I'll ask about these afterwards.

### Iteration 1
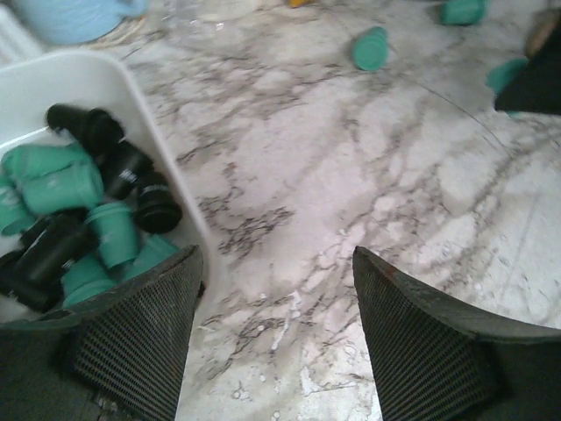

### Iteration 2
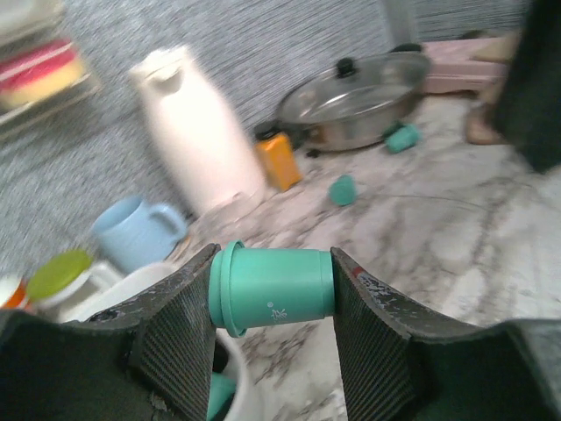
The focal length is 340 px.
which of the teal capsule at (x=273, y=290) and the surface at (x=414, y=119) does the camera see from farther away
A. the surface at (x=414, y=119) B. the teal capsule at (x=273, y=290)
A. the surface at (x=414, y=119)
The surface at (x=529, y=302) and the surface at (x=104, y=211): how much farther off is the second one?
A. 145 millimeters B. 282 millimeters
B. 282 millimeters
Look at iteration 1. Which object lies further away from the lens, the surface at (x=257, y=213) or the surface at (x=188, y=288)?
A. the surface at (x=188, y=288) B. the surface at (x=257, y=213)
B. the surface at (x=257, y=213)
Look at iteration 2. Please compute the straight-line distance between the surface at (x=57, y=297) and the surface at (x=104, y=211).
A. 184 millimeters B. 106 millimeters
A. 184 millimeters
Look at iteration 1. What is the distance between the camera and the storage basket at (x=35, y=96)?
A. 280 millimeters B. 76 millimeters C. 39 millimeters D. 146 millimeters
A. 280 millimeters
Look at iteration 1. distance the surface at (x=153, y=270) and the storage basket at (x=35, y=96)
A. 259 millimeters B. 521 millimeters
A. 259 millimeters
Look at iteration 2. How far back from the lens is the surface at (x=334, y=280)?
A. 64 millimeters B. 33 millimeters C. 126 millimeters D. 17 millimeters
C. 126 millimeters
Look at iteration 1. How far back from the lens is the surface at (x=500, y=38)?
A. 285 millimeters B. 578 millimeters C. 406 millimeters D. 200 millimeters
C. 406 millimeters
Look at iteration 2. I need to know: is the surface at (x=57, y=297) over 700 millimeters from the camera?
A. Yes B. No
B. No
